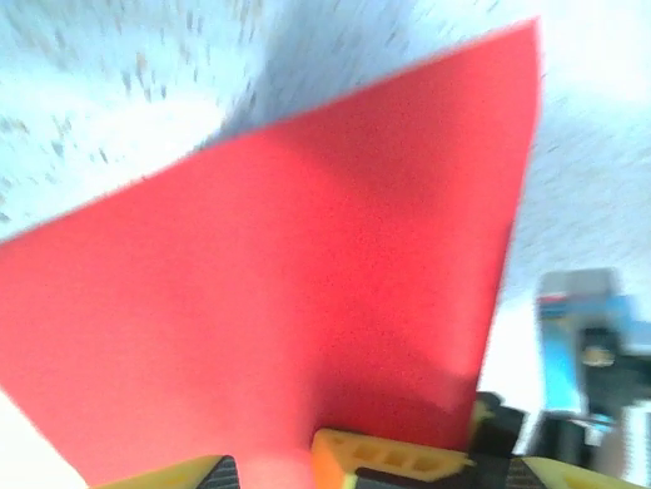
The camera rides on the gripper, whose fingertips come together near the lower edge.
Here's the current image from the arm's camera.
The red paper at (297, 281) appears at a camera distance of 17.7 cm.
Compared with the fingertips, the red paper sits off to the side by 2.8 cm to the left.
